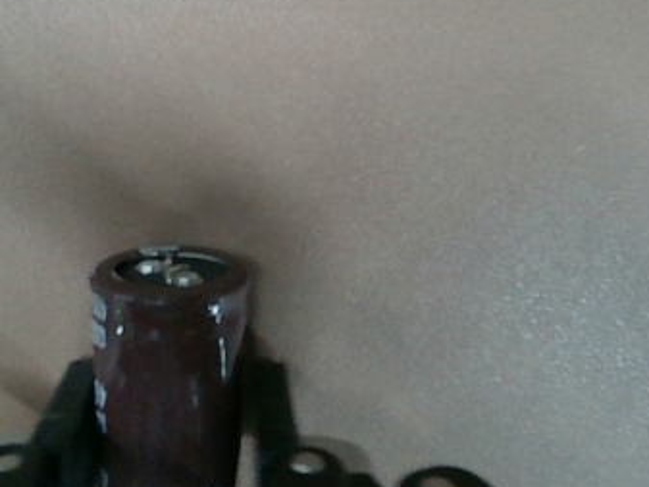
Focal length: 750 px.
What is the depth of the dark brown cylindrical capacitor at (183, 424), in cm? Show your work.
Real size: about 2.6 cm
Opposite edges: (99, 424), (241, 424)
Apparent size = 241 - 99 = 142 px
Distance from the camera = focal length * real size / apparent size = 750 * 2.6 / 142 = 13.7 cm
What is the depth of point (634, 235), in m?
0.154
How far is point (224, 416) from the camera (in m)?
0.132
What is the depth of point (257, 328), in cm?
15.8
